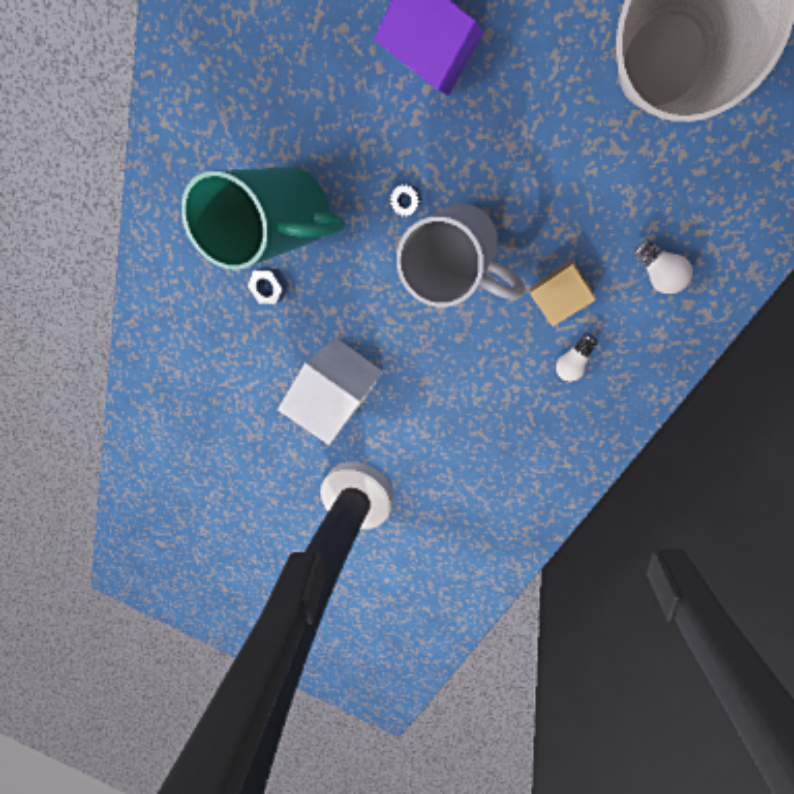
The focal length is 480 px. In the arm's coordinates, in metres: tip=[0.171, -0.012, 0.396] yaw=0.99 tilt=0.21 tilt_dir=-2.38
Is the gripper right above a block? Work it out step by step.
Block: pixel (561, 292)
Going straight down, the gripper lands at: (535, 280)
Gap right in the picture ~ 0.023 m
Gap up in the picture ~ -0.004 m
Picture right, in the arm's axes = (cos(yaw), sin(yaw)) = (cos(0.99), sin(0.99)) = (0.549, 0.836)
Picture up, in the arm's axes = (-sin(yaw), cos(yaw)) = (-0.836, 0.549)
Move = gap right * picture right + gap up * picture up = 0.023 * (0.549, 0.836) + (-0.004) * (-0.836, 0.549) = (0.016, 0.017) m
Target = tip + move = (0.171, -0.012) + (0.016, 0.017) = (0.187, 0.005) m
Distance to move = sqrt(0.016**2 + 0.017**2) = 0.023 m
Lined up (within 0.02 m)? 0.023 >= 0.02, so no
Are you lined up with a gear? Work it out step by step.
Gear: pixel (414, 199)
Going straight down, the gripper lands at: (535, 280)
Gap right in the picture ~ -0.110 m
Gap up in the picture ~ 0.070 m
Picture right, in the arm's axes = (cos(yaw), sin(yaw)) = (cos(0.99), sin(0.99)) = (0.549, 0.836)
Picture up, in the arm's axes = (-sin(yaw), cos(yaw)) = (-0.836, 0.549)
Move = gap right * picture right + gap up * picture up = -0.110 * (0.549, 0.836) + 0.070 * (-0.836, 0.549) = (-0.119, -0.054) m
Target = tip + move = (0.171, -0.012) + (-0.119, -0.054) = (0.052, -0.066) m
Distance to move = sqrt((-0.119)**2 + (-0.054)**2) = 0.131 m
Lined up (within 0.02 m)? 0.131 >= 0.02, so no
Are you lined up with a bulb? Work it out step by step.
Bulb: pixel (575, 358)
Going straight down, the gripper lands at: (535, 280)
Gap right in the picture ~ 0.043 m
Gap up in the picture ~ -0.067 m
Picture right, in the arm's axes = (cos(yaw), sin(yaw)) = (cos(0.99), sin(0.99)) = (0.549, 0.836)
Picture up, in the arm's axes = (-sin(yaw), cos(yaw)) = (-0.836, 0.549)
Move = gap right * picture right + gap up * picture up = 0.043 * (0.549, 0.836) + (-0.067) * (-0.836, 0.549) = (0.080, -0.001) m
Target = tip + move = (0.171, -0.012) + (0.080, -0.001) = (0.251, -0.013) m
Distance to move = sqrt(0.080**2 + (-0.001)**2) = 0.080 m
Lined up (within 0.02 m)? 0.080 >= 0.02, so no
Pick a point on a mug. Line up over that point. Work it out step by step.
Mug: pixel (453, 257)
Going straight down, the gripper lands at: (535, 280)
Gap right in the picture ~ -0.077 m
Gap up in the picture ~ 0.020 m
Picture right, in the arm's axes = (cos(yaw), sin(yaw)) = (cos(0.99), sin(0.99)) = (0.549, 0.836)
Picture up, in the arm's axes = (-sin(yaw), cos(yaw)) = (-0.836, 0.549)
Move = gap right * picture right + gap up * picture up = -0.077 * (0.549, 0.836) + 0.020 * (-0.836, 0.549) = (-0.059, -0.053) m
Target = tip + move = (0.171, -0.012) + (-0.059, -0.053) = (0.112, -0.065) m
Distance to move = sqrt((-0.059)**2 + (-0.053)**2) = 0.079 m
Lined up before the move (within 0.02 m)? 0.079 >= 0.02, so no
